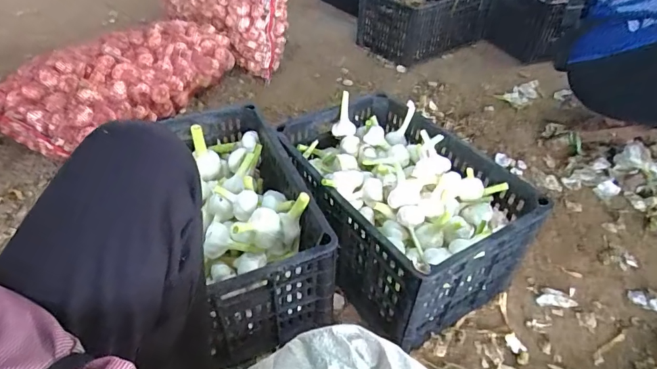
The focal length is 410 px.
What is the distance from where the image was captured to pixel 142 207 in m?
0.318

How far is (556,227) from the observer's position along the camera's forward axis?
1.030 metres

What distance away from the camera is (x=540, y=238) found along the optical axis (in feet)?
3.203

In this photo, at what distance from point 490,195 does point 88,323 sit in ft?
2.253

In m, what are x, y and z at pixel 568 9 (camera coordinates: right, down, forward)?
(0.713, -0.528, 1.278)

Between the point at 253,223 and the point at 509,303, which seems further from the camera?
the point at 509,303

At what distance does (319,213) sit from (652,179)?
0.992m

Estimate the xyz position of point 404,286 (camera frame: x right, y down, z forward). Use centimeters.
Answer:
(11.1, 15.0, 63.0)

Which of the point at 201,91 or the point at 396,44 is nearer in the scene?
the point at 201,91

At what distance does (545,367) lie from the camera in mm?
742

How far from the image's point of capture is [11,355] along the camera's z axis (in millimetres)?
262

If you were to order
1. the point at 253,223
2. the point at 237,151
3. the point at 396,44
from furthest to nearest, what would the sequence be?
the point at 396,44
the point at 237,151
the point at 253,223

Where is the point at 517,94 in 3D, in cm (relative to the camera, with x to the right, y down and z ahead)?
(67.1, -32.4, 152.4)

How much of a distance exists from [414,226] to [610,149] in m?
0.828

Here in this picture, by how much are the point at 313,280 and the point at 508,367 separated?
37.4cm

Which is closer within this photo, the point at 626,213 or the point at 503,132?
the point at 626,213

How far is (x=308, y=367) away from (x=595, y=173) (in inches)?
43.78

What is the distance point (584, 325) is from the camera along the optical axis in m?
0.812

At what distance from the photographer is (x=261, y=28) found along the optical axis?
1.311m

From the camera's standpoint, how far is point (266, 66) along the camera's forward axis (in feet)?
4.512

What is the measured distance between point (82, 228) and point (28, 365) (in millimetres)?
100

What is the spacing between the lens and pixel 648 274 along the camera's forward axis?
918 millimetres

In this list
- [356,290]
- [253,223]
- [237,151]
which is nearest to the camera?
[253,223]
